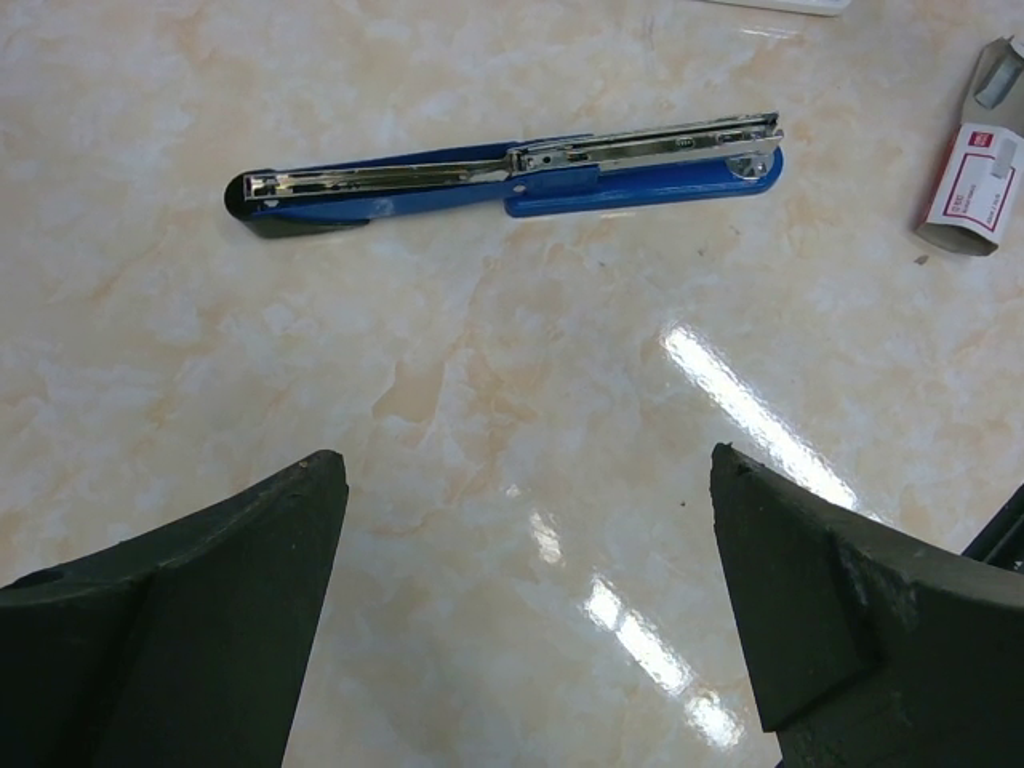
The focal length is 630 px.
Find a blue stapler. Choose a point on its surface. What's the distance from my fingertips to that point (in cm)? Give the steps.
Where the fingertips would meet: pixel (524, 465), depth ≈ 14.9 cm
Blue stapler: pixel (720, 159), depth ≈ 33.0 cm
Ahead = object depth - fingertip depth = 33.0 - 14.9 = 18.1 cm
Right of the fingertips ≈ 10.5 cm
Down from the fingertips ≈ -13.9 cm
Straight-line distance = √(ahead² + right² + down²) = √(18.1² + 10.5² + (-13.9)²) = 25.1 cm
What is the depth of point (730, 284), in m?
0.329
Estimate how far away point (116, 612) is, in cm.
6.9
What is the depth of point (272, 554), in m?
0.109
